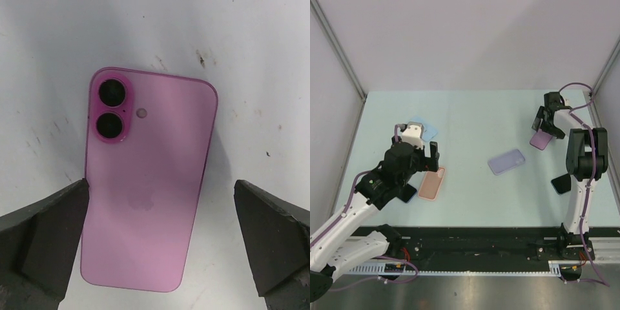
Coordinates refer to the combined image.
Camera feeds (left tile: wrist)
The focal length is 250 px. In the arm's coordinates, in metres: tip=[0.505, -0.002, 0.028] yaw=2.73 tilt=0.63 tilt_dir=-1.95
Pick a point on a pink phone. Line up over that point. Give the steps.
Pink phone: at (150, 135)
Where the gripper would land: (161, 177)
Gap right in the image ≈ -0.006 m
Gap up in the image ≈ 0.027 m
Image right, in the arm's axes = (cos(yaw), sin(yaw)) = (cos(2.73), sin(2.73)) = (-0.916, 0.400)
Image up, in the arm's axes = (-sin(yaw), cos(yaw)) = (-0.400, -0.916)
Move = gap right · image right + gap up · image up = -0.006 · (-0.916, 0.400) + 0.027 · (-0.400, -0.916) = (-0.005, -0.027) m
New position = tip + move = (0.505, -0.002) + (-0.005, -0.027) = (0.500, -0.029) m
Length of the move = √((-0.005)² + (-0.027)²) = 0.027 m
Lined up before moving (within 0.02 m)? 0.027 ≥ 0.02, so no
